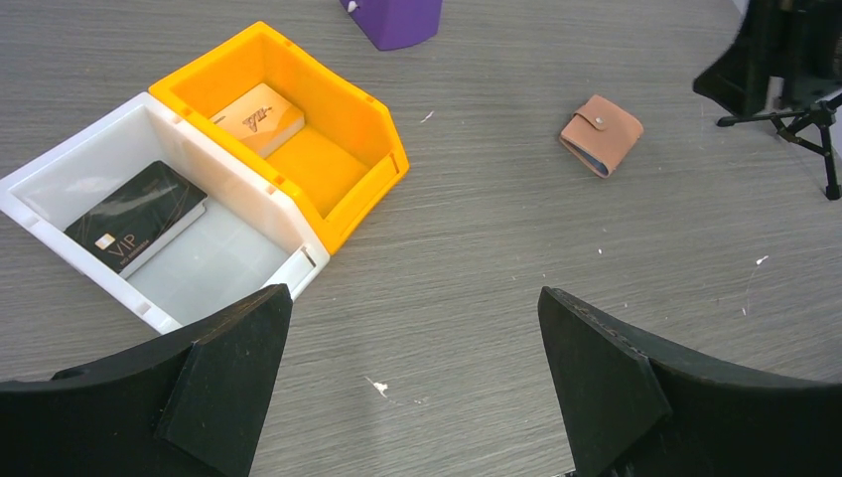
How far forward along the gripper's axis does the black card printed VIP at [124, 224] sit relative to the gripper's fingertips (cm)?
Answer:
14.0 cm
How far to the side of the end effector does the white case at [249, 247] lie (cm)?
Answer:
14.3 cm left
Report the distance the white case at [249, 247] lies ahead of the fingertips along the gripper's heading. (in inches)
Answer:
5.9 in
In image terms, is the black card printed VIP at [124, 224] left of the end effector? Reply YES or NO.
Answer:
YES
